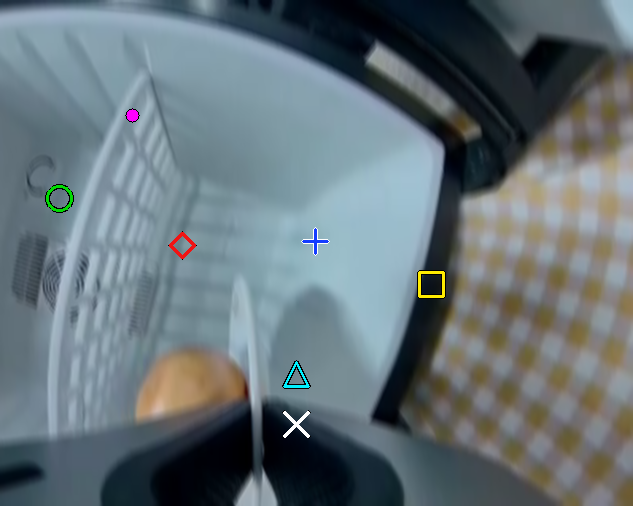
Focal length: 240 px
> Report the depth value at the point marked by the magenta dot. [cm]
10.9
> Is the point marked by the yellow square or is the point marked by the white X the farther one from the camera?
point marked by the yellow square
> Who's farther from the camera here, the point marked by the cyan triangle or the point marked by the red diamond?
point marked by the red diamond
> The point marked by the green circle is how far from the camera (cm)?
19.6
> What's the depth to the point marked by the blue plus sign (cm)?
24.1
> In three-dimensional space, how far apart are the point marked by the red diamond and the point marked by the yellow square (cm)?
26.5
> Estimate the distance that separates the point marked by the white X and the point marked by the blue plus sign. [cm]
18.0
